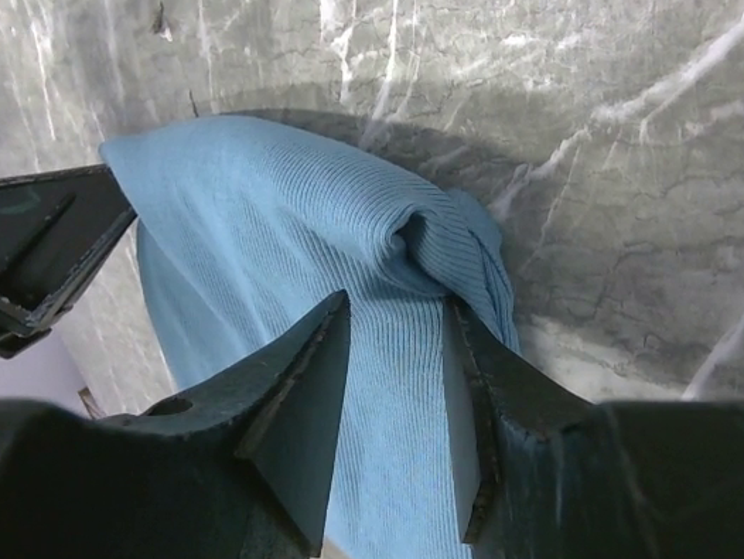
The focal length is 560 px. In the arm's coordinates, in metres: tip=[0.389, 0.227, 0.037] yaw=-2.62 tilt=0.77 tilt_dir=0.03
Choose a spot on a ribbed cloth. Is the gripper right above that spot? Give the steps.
Ribbed cloth: pixel (266, 217)
Spot straight below the gripper: (395, 304)
Error right in the image ≈ -0.044 m
Error up in the image ≈ 0.014 m
Image right, in the arm's axes = (cos(yaw), sin(yaw)) = (cos(-2.62), sin(-2.62)) = (-0.867, -0.498)
Image up, in the arm's axes = (-sin(yaw), cos(yaw)) = (0.498, -0.867)
Move = error right · image right + error up · image up = -0.044 · (-0.867, -0.498) + 0.014 · (0.498, -0.867) = (0.045, 0.010) m
Goal = tip + move = (0.389, 0.227) + (0.045, 0.010) = (0.434, 0.237) m
Distance to move = √(0.045² + 0.010²) = 0.046 m
Lined up (within 0.02 m)? 0.046 ≥ 0.02, so no
